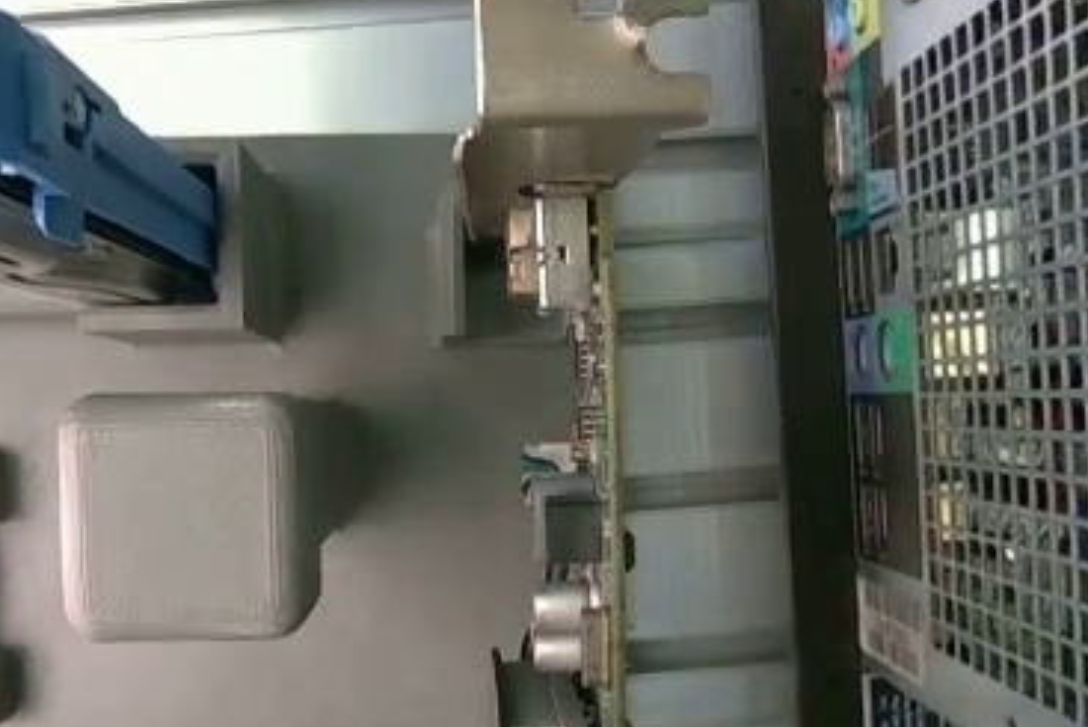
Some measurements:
> Teleop here, how wide is the grey square block at (194, 526) so I can set the jaws in metres? Reply in plain English.
Probably around 0.030 metres.
> In this picture, how far from the camera is the grey square block at (194, 526) in metres? Reply in plain English.
The grey square block at (194, 526) sits about 0.134 metres away.
